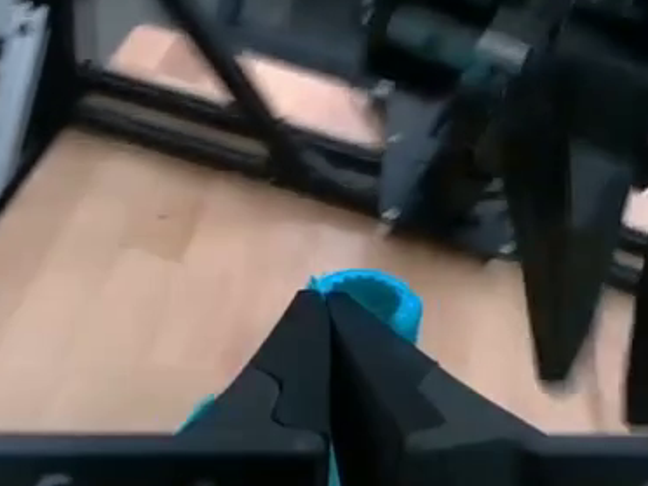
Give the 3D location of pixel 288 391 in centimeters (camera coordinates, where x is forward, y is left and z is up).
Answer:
(7.0, 0.5, -1.8)

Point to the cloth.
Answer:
(366,303)

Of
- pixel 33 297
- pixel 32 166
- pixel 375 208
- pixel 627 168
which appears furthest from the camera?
pixel 375 208

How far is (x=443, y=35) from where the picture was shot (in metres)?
0.164

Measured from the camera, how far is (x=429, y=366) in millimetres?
80

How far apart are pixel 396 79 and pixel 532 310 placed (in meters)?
0.085

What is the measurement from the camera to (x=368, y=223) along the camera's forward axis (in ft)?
1.720

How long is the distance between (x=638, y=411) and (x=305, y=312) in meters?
0.102

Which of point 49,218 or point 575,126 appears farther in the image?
point 49,218

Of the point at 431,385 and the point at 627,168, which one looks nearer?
the point at 431,385

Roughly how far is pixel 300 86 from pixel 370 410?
60.1 centimetres

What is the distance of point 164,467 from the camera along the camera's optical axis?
0.111 feet

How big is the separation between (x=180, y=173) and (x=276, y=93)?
0.175m

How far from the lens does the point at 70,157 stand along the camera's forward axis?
47.3cm

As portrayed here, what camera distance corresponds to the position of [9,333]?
36.0 centimetres

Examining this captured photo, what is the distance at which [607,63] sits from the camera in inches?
5.64

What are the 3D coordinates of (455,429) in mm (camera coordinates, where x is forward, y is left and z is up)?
(64, -14, -20)

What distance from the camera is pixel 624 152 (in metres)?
0.148
